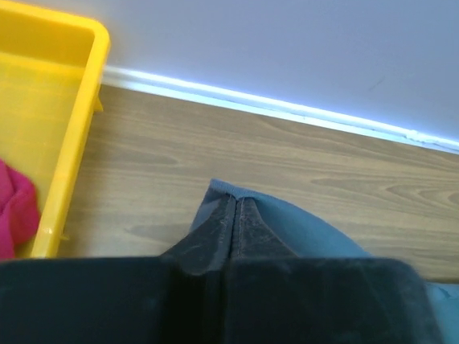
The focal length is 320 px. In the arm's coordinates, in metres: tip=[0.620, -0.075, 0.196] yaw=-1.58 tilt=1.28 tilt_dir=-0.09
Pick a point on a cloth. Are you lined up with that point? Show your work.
Cloth: at (15, 214)
Where the gripper would land if lowered straight down: (197, 246)
Gap right in the image ≈ -0.149 m
Gap up in the image ≈ 0.018 m
Image right, in the arm's axes = (cos(yaw), sin(yaw)) = (cos(-1.58), sin(-1.58)) = (-0.009, -1.000)
Image up, in the arm's axes = (-sin(yaw), cos(yaw)) = (1.000, -0.009)
Move = gap right × image right + gap up × image up = -0.149 × (-0.009, -1.000) + 0.018 × (1.000, -0.009) = (0.019, 0.149) m
New position = tip + move = (0.620, -0.075) + (0.019, 0.149) = (0.639, 0.074) m
Length of the move = √(0.019² + 0.149²) = 0.150 m
Lined up (within 0.02 m)? 0.150 ≥ 0.02, so no
